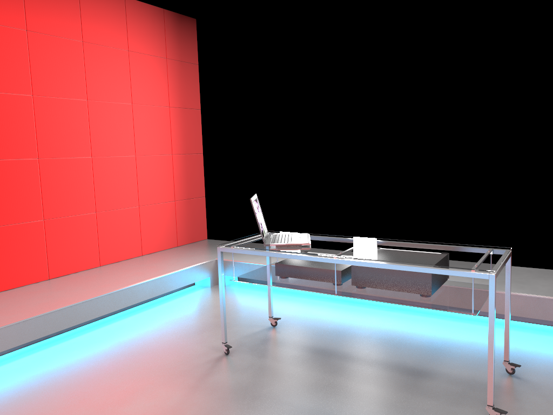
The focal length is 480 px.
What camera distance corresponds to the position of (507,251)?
2.44 meters

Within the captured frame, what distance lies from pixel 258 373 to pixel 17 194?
2.41 m

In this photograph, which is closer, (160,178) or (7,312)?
(7,312)

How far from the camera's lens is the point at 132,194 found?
468 cm

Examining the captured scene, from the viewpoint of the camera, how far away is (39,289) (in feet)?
12.1

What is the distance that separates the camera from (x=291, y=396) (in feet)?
7.97

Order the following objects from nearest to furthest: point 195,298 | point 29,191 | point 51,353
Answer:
point 51,353
point 29,191
point 195,298

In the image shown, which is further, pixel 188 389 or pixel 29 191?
pixel 29 191

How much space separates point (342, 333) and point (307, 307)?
1.98ft

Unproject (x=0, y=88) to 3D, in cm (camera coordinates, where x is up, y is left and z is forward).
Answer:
(90, 207, 360)

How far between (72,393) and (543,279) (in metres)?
3.21

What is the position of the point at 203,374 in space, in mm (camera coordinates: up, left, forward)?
(-944, 413, 2705)

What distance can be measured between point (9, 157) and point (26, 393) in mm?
1905

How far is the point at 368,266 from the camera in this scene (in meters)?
2.38

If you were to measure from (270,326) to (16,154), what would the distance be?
7.74 ft

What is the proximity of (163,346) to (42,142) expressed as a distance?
1999mm

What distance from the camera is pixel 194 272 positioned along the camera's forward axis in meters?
4.29

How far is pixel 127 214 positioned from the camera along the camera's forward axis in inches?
183

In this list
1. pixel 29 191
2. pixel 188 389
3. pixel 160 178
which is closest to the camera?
pixel 188 389

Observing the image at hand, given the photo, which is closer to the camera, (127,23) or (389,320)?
(389,320)

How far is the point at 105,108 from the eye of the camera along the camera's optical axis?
4.39m

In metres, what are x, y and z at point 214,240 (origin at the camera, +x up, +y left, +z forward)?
(-0.38, 0.72, 5.53)

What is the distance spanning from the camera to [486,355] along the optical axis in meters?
2.83
